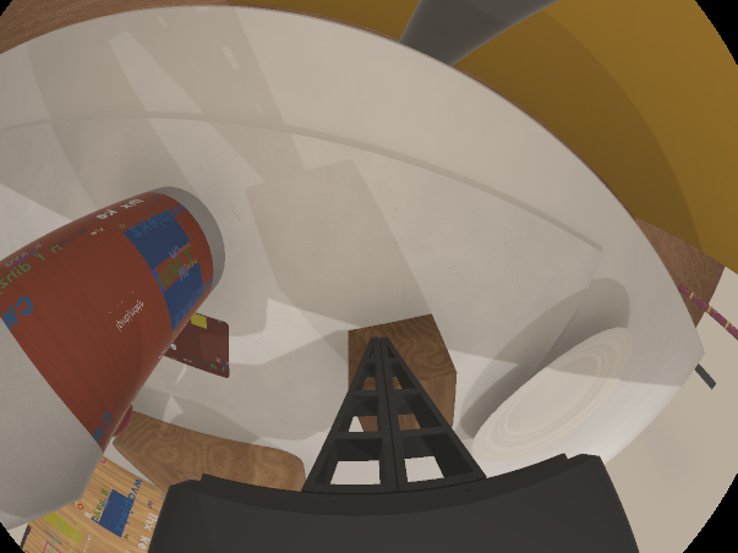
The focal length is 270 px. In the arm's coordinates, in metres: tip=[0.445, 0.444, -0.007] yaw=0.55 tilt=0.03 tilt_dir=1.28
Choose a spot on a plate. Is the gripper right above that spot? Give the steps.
Plate: pixel (556, 398)
Spot straight below the gripper: (374, 307)
Offset right in the picture ≈ 0.193 m
Offset up in the picture ≈ -0.124 m
Picture right, in the arm's axes = (cos(yaw), sin(yaw)) = (cos(0.55), sin(0.55)) = (0.853, 0.523)
Picture up, in the arm's axes = (-sin(yaw), cos(yaw)) = (-0.523, 0.853)
Move = offset right × picture right + offset up × picture up = 0.193 × (0.853, 0.523) + (-0.124) × (-0.523, 0.853) = (0.229, -0.005) m
Target = tip + move = (0.445, 0.444) + (0.229, -0.005) = (0.674, 0.439) m
Distance to move = √(0.229² + (-0.005)²) = 0.229 m
Lined up (within 0.02 m)? 0.229 ≥ 0.02, so no
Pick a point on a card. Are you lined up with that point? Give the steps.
Card: pixel (203, 345)
Spot straight below the gripper: (374, 307)
Offset right in the picture ≈ -0.113 m
Offset up in the picture ≈ -0.031 m
Picture right, in the arm's axes = (cos(yaw), sin(yaw)) = (cos(0.55), sin(0.55)) = (0.853, 0.523)
Picture up, in the arm's axes = (-sin(yaw), cos(yaw)) = (-0.523, 0.853)
Move = offset right × picture right + offset up × picture up = -0.113 × (0.853, 0.523) + (-0.031) × (-0.523, 0.853) = (-0.080, -0.086) m
Target = tip + move = (0.445, 0.444) + (-0.080, -0.086) = (0.365, 0.358) m
Distance to move = √((-0.080)² + (-0.086)²) = 0.117 m
Lined up (within 0.02 m)? 0.117 ≥ 0.02, so no
